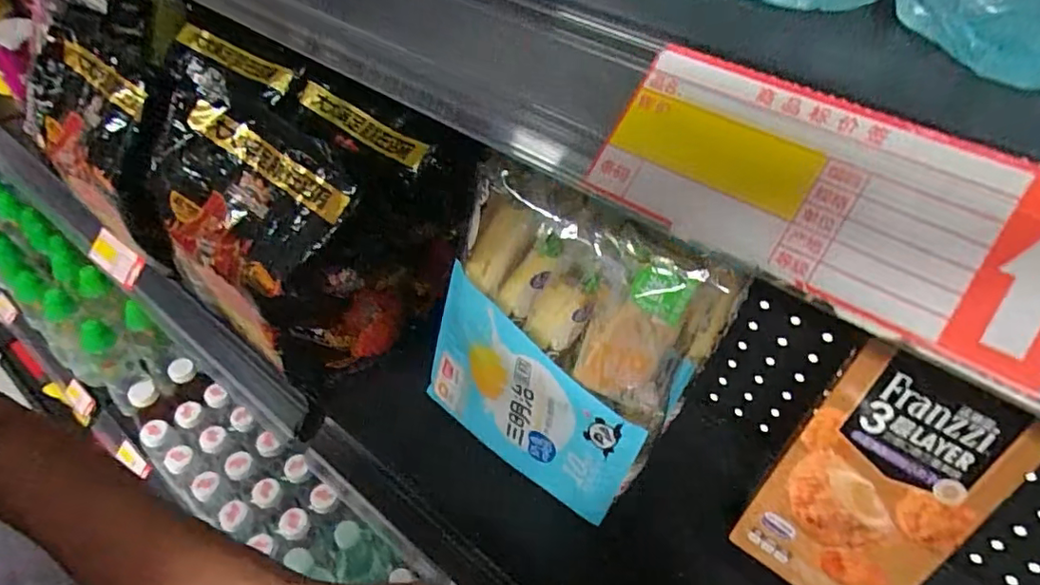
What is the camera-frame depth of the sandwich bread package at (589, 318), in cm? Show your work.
Edge pixels: (481, 165), (745, 296)
Real size across the line of sight ~ 21.3 cm
Apparent size = sqrt((745 - 481)**2 + (296 - 165)**2) = 295 px
Focal length ~ 580 px
Distance from the camera = focal length * real size / apparent size = 580 * 21.3 / 295 = 41.9 cm
